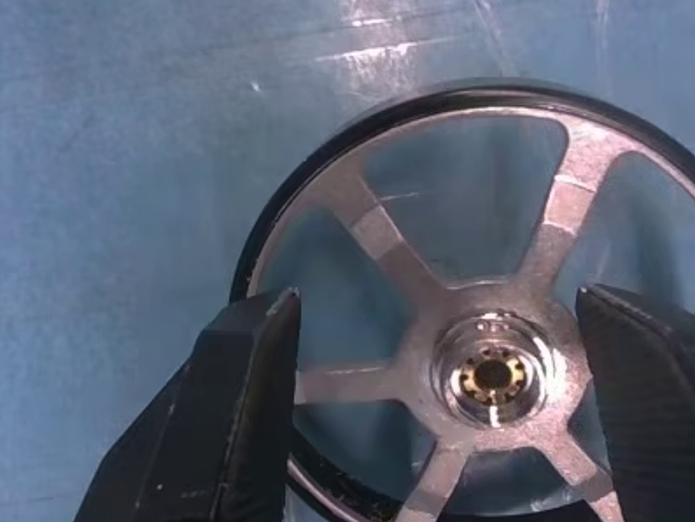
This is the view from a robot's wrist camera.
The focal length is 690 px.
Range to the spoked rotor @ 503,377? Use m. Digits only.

0.104

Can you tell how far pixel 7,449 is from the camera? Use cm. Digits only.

13.4

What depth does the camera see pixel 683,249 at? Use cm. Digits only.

12.4

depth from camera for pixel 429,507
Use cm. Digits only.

11.5

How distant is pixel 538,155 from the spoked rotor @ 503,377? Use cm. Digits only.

4.2

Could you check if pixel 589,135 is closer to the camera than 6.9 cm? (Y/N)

N

